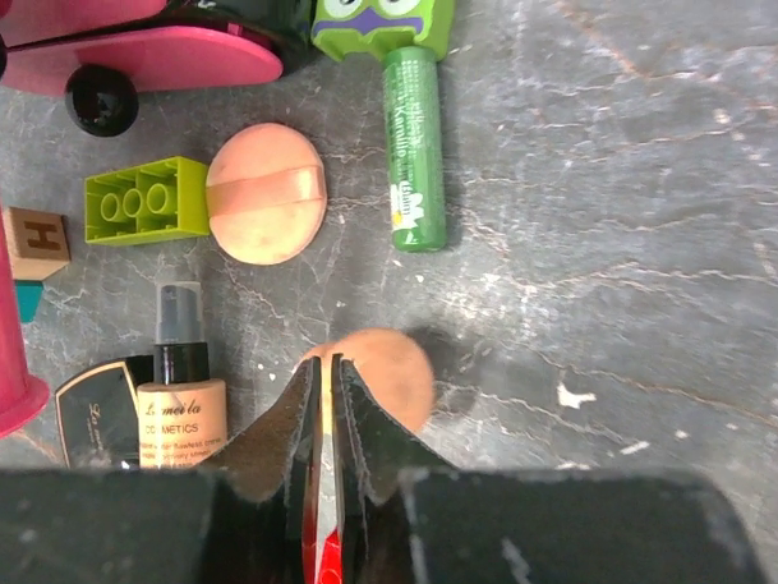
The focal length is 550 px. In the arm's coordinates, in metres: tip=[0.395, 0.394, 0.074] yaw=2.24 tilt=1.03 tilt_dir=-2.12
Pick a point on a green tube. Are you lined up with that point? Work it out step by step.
Green tube: pixel (411, 90)
Spot straight below the gripper: (381, 365)
Gap right in the image ≈ 0.009 m
Gap up in the image ≈ 0.092 m
Image right, in the arm's axes = (cos(yaw), sin(yaw)) = (cos(2.24), sin(2.24)) = (-0.620, 0.784)
Image up, in the arm's axes = (-sin(yaw), cos(yaw)) = (-0.784, -0.620)
Move = gap right · image right + gap up · image up = 0.009 · (-0.620, 0.784) + 0.092 · (-0.784, -0.620) = (-0.078, -0.050) m
Goal = tip + move = (0.395, 0.394) + (-0.078, -0.050) = (0.317, 0.344) m
Distance to move = √((-0.078)² + (-0.050)²) = 0.093 m
Lined up (within 0.02 m)? 0.093 ≥ 0.02, so no
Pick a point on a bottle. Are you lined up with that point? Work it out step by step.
Bottle: pixel (182, 399)
Spot straight below the gripper: (381, 365)
Gap right in the image ≈ -0.087 m
Gap up in the image ≈ -0.015 m
Image right, in the arm's axes = (cos(yaw), sin(yaw)) = (cos(2.24), sin(2.24)) = (-0.620, 0.784)
Image up, in the arm's axes = (-sin(yaw), cos(yaw)) = (-0.784, -0.620)
Move = gap right · image right + gap up · image up = -0.087 · (-0.620, 0.784) + (-0.015) · (-0.784, -0.620) = (0.066, -0.059) m
Goal = tip + move = (0.395, 0.394) + (0.066, -0.059) = (0.461, 0.335) m
Distance to move = √(0.066² + (-0.059)²) = 0.089 m
Lined up (within 0.02 m)? 0.089 ≥ 0.02, so no
